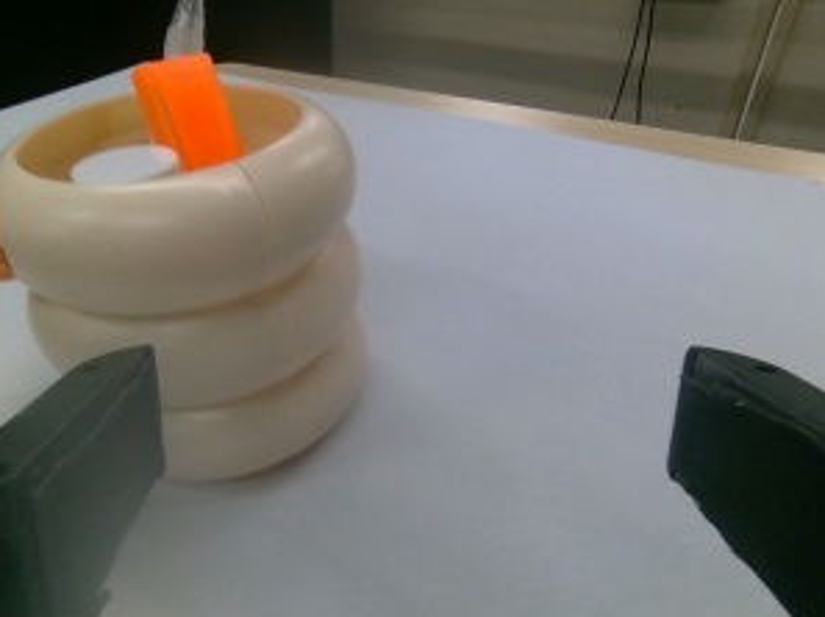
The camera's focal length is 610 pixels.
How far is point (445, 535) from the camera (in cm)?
17.2
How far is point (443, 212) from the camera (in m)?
0.32
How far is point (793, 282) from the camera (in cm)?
25.6
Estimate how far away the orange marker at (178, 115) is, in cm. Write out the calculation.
Actual size ~ 2.2 cm
Edge pixels: (152, 125), (225, 99)
Apparent size = sqrt((225 - 152)**2 + (125 - 99)**2) = 77 px
Distance = focal length * actual size / apparent size = 610 * 2.2 / 77 = 17.4 cm
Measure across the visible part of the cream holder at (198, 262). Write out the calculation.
Actual size ~ 9.2 cm
Edge pixels: (29, 302), (360, 269)
Apparent size = sqrt((360 - 29)**2 + (302 - 269)**2) = 333 px
